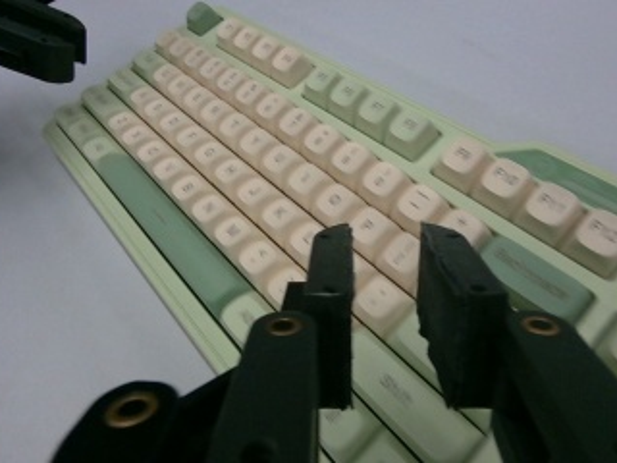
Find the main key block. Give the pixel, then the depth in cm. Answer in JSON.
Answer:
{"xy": [388, 240], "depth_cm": 15.6}

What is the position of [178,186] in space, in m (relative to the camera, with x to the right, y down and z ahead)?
(-0.060, -0.021, 0.201)

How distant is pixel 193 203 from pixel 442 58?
174 millimetres

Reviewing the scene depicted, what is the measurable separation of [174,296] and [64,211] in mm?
125

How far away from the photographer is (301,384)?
0.192 ft

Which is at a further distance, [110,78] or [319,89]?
[110,78]

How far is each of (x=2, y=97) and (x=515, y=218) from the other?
15.28 inches

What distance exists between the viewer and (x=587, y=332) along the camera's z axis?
4.85 inches

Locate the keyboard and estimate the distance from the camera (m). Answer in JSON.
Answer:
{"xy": [259, 145], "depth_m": 0.202}

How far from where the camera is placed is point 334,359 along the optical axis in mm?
79

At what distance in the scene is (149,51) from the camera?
0.906 ft

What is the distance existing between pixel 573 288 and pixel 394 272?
58mm

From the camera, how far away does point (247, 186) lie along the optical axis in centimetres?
19.0

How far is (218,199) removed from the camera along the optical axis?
0.191 metres

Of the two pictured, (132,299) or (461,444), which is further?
(132,299)

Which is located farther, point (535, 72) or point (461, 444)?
point (535, 72)

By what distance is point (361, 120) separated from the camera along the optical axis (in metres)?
0.189

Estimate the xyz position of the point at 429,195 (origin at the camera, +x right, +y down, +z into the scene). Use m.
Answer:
(0.046, -0.014, 0.156)

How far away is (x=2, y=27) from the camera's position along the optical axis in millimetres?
233
